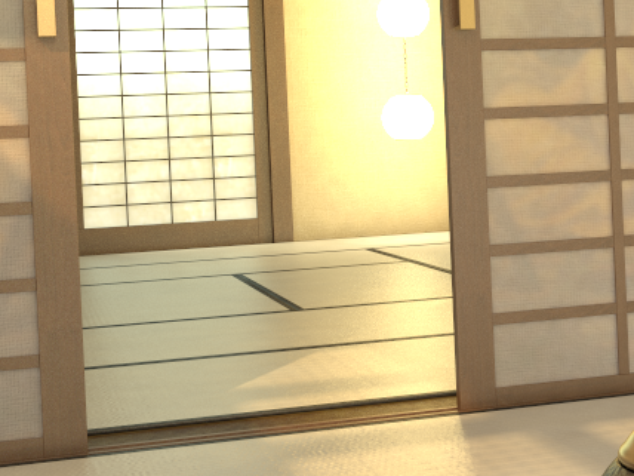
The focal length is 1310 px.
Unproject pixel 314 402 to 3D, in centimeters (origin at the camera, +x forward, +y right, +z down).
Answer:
(365, 0, 45)

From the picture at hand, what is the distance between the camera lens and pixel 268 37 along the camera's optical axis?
9285 millimetres

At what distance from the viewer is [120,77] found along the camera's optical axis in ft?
30.0

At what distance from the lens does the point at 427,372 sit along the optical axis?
3988 millimetres

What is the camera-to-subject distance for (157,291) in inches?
261

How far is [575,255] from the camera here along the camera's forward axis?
3.49 metres

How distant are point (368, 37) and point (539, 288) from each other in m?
6.23

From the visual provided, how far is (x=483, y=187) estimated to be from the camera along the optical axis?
3.41 meters

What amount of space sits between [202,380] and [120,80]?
536 cm

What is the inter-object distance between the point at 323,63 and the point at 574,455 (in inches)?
268

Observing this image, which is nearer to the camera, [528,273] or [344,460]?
[344,460]

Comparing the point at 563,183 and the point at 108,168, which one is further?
the point at 108,168

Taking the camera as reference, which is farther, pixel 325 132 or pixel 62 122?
pixel 325 132

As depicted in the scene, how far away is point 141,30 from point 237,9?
0.68 meters

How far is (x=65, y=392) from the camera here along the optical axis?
322 centimetres

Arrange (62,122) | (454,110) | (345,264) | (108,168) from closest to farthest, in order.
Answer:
1. (62,122)
2. (454,110)
3. (345,264)
4. (108,168)

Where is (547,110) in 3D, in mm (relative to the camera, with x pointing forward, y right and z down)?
(3442, 611, -338)

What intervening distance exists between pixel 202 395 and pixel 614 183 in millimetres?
1324

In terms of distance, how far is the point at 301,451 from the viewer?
10.2ft

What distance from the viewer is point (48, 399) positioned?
10.5 feet

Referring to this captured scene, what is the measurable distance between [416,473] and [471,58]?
1131 mm

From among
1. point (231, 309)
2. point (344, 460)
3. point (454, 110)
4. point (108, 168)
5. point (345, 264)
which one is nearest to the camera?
point (344, 460)

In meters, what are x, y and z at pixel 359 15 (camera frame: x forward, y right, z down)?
(9.47, 0.30, -1.61)
